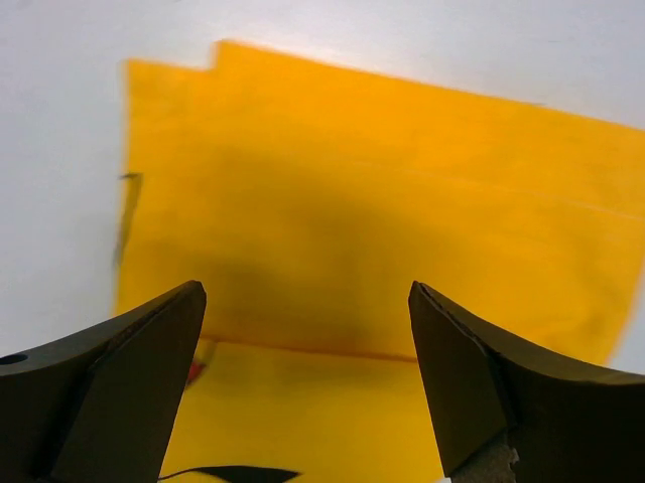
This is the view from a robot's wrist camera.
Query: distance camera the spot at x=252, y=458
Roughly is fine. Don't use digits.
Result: two hundred thirty-seven millimetres
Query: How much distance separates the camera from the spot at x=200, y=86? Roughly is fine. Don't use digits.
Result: one hundred ninety-three millimetres
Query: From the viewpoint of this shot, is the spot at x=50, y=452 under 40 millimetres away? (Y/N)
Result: N
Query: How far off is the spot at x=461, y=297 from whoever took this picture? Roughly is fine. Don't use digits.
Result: two hundred twenty-one millimetres
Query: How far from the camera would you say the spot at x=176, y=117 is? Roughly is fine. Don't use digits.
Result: one hundred ninety-five millimetres
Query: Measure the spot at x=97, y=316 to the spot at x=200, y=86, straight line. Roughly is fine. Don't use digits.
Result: one hundred thirty-seven millimetres
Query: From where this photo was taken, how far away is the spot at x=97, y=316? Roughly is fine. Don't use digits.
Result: two hundred eighteen millimetres
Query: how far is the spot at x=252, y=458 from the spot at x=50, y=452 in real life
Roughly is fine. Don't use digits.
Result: one hundred ninety-three millimetres
